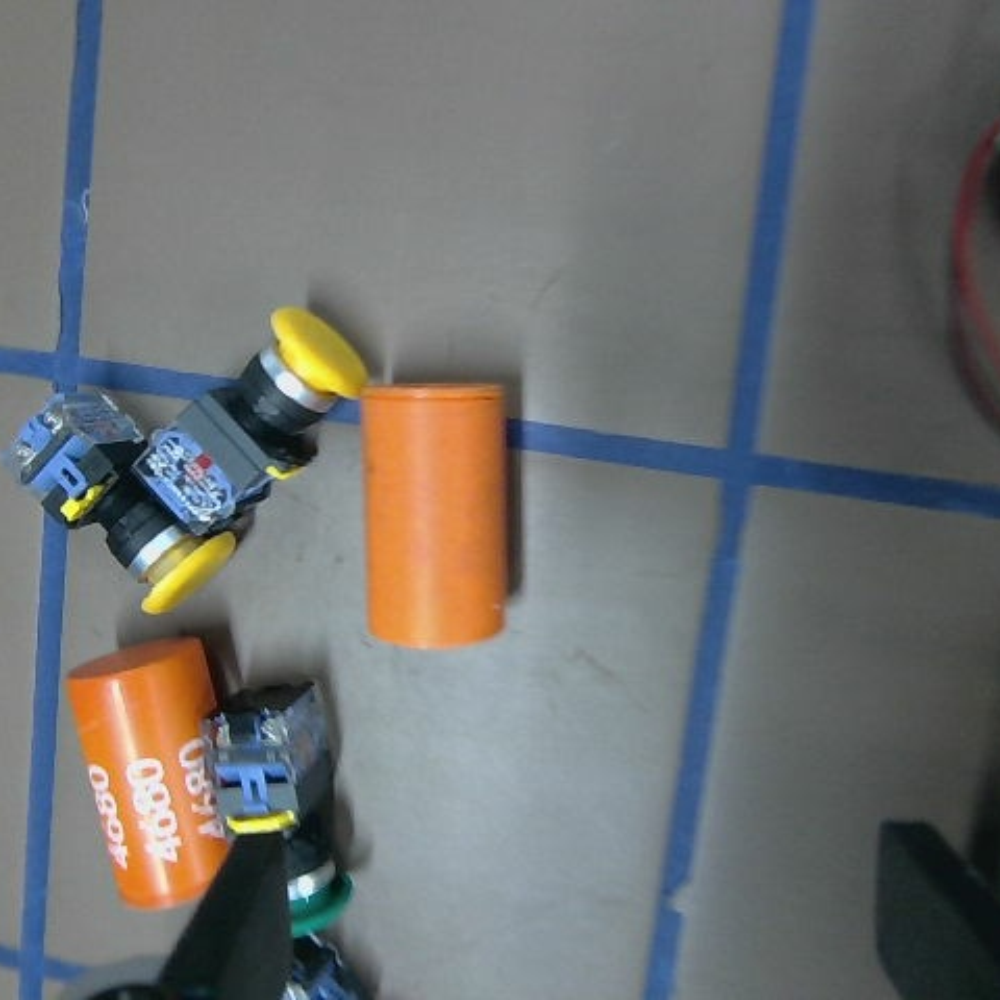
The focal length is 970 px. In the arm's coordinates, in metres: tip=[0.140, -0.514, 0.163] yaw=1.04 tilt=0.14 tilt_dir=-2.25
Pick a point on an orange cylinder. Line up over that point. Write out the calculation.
Orange cylinder: at (140, 698)
Spot straight below the gripper: (609, 621)
Offset right in the picture ≈ -0.154 m
Offset up in the picture ≈ -0.020 m
Picture right, in the arm's axes = (cos(yaw), sin(yaw)) = (cos(1.04), sin(1.04)) = (0.506, 0.862)
Picture up, in the arm's axes = (-sin(yaw), cos(yaw)) = (-0.862, 0.506)
Move = offset right · picture right + offset up · picture up = -0.154 · (0.506, 0.862) + (-0.020) · (-0.862, 0.506) = (-0.061, -0.143) m
New position = tip + move = (0.140, -0.514) + (-0.061, -0.143) = (0.079, -0.657) m
Distance to move = √((-0.061)² + (-0.143)²) = 0.155 m
Lined up to begin with (within 0.02 m)? 0.155 ≥ 0.02, so no
